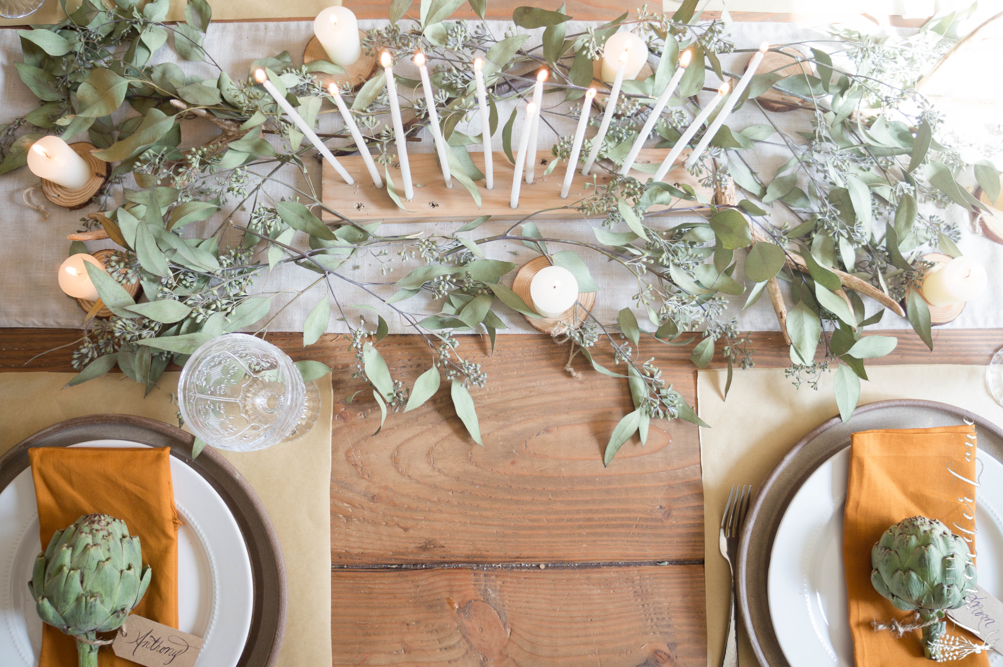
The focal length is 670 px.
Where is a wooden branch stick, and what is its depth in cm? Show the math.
Position in the image: (842, 277)
Edge pixels: (752, 235), (905, 311)
Apparent size = sqrt((905 - 752)^2 + (311 - 235)^2) = 171 px
Actual size: about 15.1 cm
Distance = focal length * actual size / apparent size = 670 * 15.1 / 171 = 59.2 cm
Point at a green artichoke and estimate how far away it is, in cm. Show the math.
Position in the image: (923, 573)
Edge pixels: (904, 519), (938, 656)
Apparent size = sqrt((938 - 904)^2 + (656 - 519)^2) = 141 px
Actual size: about 11.4 cm
Distance = focal length * actual size / apparent size = 670 * 11.4 / 141 = 54.2 cm
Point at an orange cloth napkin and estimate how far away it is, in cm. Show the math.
Position in the image: (889, 502)
Edge pixels: (877, 666), (917, 430)
Apparent size = sqrt((917 - 877)^2 + (666 - 430)^2) = 239 px
Actual size: about 20.9 cm
Distance = focal length * actual size / apparent size = 670 * 20.9 / 239 = 58.6 cm
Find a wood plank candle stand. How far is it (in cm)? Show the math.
Position in the image: (492, 201)
Edge pixels: (321, 195), (712, 189)
Apparent size = sqrt((712 - 321)^2 + (195 - 189)^2) = 391 px
Actual size: about 34.8 cm
Distance = focal length * actual size / apparent size = 670 * 34.8 / 391 = 59.6 cm
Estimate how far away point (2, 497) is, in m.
0.58
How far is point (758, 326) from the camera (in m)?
0.63
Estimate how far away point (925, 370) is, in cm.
63.1
